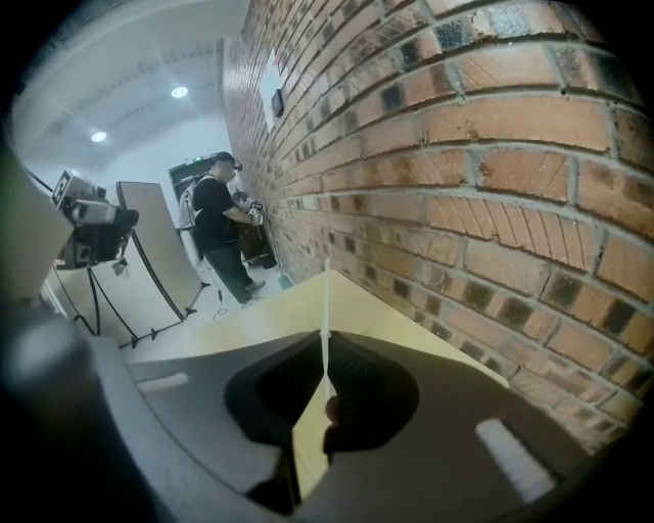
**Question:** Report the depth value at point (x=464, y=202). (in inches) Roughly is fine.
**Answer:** 6 in.

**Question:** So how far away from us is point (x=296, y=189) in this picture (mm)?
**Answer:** 617 mm.

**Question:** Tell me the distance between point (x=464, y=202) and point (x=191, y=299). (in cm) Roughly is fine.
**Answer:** 290 cm.

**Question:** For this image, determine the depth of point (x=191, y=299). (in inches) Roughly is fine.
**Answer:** 72 in.

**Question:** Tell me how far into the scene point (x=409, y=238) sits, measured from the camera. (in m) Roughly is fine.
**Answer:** 0.26 m.

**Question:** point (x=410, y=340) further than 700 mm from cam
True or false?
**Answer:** False.

